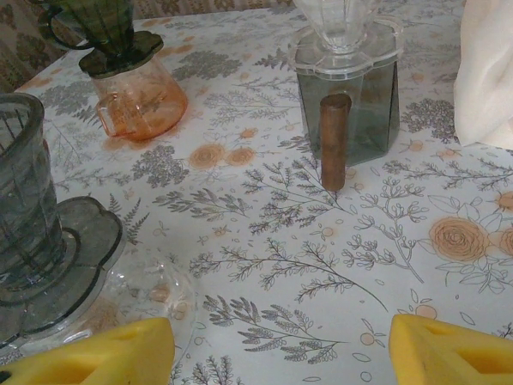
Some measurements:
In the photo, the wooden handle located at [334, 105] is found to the right of the gripper.
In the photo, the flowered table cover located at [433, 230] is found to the right of the gripper.
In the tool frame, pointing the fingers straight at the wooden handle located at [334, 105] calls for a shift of 4.0 cm to the right and 3.6 cm up.
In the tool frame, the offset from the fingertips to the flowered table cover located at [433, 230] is 12.0 cm to the right, 5.5 cm down and 15.3 cm forward.
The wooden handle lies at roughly 22.9 cm from the camera.
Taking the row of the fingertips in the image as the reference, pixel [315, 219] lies above it.
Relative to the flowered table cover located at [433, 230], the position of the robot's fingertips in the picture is lower.
